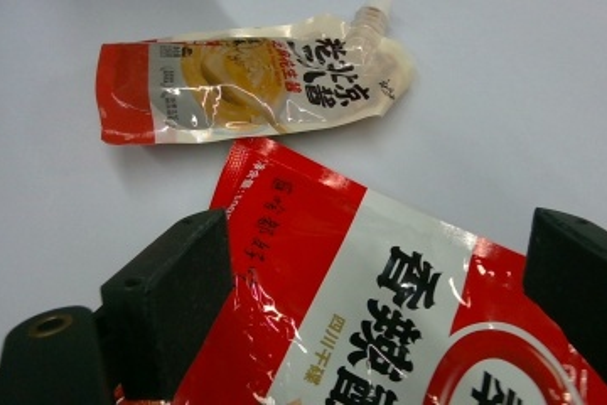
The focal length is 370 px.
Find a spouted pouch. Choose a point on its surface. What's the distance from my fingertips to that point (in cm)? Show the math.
Where the fingertips would meet: pixel (375, 223), depth ~ 11.2 cm
Spouted pouch: pixel (252, 80), depth ~ 18.2 cm
Ahead = object depth - fingertip depth = 18.2 - 11.2 = 7.0 cm
Right of the fingertips ~ -5.6 cm
Down from the fingertips ~ -6.7 cm
Straight-line distance = sqrt(ahead**2 + right**2 + down**2) = sqrt(7.0**2 + (-5.6)**2 + (-6.7)**2) = 11.2 cm
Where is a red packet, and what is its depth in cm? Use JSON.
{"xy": [395, 311], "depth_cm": 15.2}
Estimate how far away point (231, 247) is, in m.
0.140
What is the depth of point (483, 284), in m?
0.165
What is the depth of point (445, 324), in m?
0.154
